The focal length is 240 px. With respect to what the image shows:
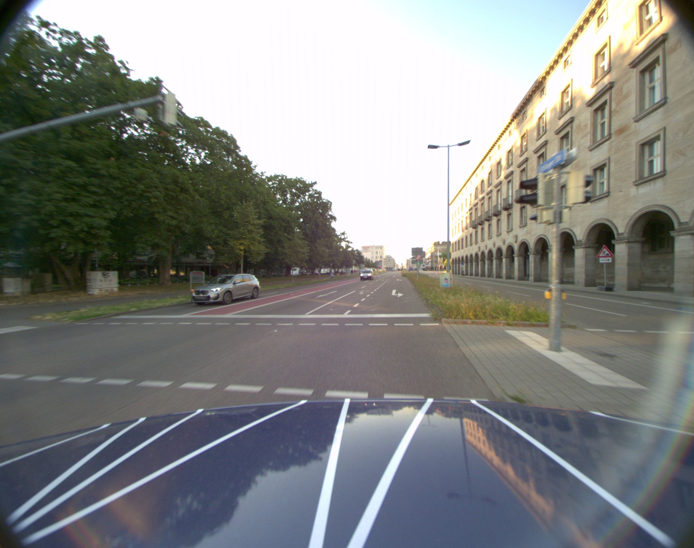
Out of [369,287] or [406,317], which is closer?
[406,317]

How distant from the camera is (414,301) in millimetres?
11925

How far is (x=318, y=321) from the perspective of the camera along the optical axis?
8.20 metres

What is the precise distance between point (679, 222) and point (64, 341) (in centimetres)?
2585

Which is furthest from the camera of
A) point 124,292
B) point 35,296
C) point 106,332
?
point 124,292

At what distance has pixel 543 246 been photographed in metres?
25.8

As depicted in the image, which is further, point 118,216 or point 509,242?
point 509,242

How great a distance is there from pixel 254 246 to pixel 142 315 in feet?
33.5

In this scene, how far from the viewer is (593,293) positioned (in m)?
15.8

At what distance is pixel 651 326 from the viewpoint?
6819 mm

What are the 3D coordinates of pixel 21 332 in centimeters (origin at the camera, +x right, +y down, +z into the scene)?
(-1065, 193, 804)

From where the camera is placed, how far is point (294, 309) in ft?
36.1

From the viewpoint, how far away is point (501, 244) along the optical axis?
35.0 metres

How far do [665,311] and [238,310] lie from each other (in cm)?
1720

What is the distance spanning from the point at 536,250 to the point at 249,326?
29798 mm

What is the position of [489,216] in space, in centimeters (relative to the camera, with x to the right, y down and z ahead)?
(2221, -893, 3802)

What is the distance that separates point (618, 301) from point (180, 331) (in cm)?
1934

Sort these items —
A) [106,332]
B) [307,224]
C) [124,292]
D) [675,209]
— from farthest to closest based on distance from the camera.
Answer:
[307,224] > [124,292] > [675,209] > [106,332]

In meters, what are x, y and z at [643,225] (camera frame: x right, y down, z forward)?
(21.69, -3.53, 17.85)

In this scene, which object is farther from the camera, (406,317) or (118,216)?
(118,216)

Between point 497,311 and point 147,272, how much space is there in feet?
217

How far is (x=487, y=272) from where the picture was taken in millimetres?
40907

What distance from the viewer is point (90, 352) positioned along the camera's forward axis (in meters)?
5.72
